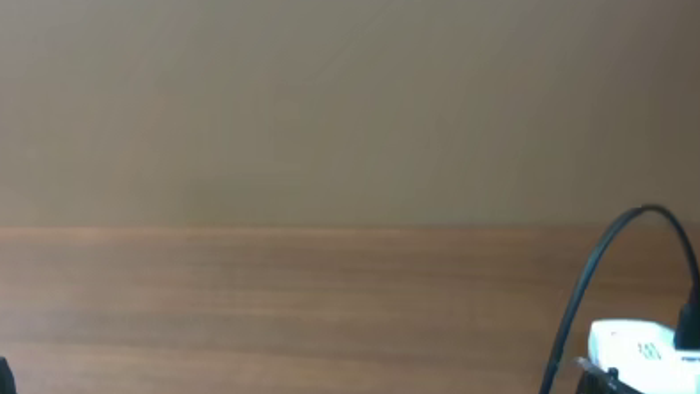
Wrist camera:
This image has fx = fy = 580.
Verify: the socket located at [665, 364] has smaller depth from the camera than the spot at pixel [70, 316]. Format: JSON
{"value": true}
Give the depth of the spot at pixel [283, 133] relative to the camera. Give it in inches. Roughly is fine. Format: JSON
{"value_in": 25}
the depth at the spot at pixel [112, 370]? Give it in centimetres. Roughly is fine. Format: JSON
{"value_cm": 43}
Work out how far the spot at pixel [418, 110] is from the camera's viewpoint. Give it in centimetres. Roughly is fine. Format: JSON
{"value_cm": 61}
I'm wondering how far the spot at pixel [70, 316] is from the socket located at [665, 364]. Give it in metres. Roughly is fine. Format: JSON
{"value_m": 0.46}
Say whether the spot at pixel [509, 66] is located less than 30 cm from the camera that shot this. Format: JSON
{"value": false}
